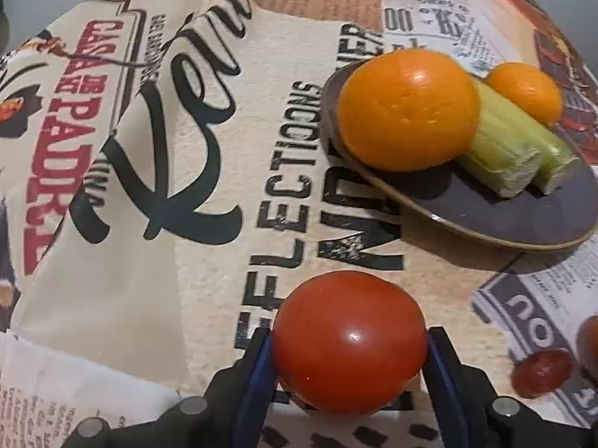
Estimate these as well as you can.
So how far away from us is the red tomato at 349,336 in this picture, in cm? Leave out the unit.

9.7

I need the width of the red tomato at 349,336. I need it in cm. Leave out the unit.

4.5

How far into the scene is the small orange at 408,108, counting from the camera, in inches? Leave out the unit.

5.4

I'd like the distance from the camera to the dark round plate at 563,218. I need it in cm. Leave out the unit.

19.1

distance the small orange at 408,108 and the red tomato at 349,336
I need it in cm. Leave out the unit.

9.1

